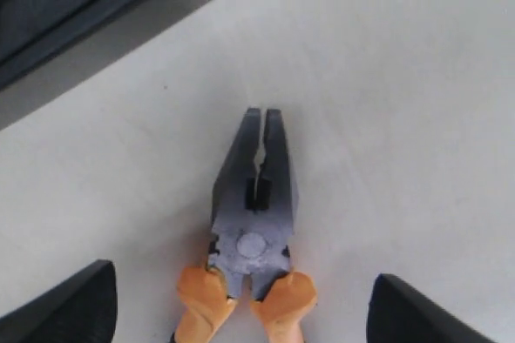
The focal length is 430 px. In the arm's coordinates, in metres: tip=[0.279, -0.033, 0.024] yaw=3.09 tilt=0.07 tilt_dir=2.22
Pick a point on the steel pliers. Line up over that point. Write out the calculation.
Steel pliers: at (254, 218)
Going straight down, the gripper lands at: (237, 274)
Gap right in the picture ≈ 0.004 m
Gap up in the picture ≈ 0.019 m
Picture right, in the arm's axes = (cos(yaw), sin(yaw)) = (cos(3.09), sin(3.09)) = (-0.999, 0.052)
Picture up, in the arm's axes = (-sin(yaw), cos(yaw)) = (-0.052, -0.999)
Move = gap right · picture right + gap up · picture up = 0.004 · (-0.999, 0.052) + 0.019 · (-0.052, -0.999) = (-0.005, -0.019) m
New position = tip + move = (0.279, -0.033) + (-0.005, -0.019) = (0.274, -0.052) m
Distance to move = √((-0.005)² + (-0.019)²) = 0.01965 m
Lined up before moving (within 0.02 m)? 0.01965 < 0.02, so yes
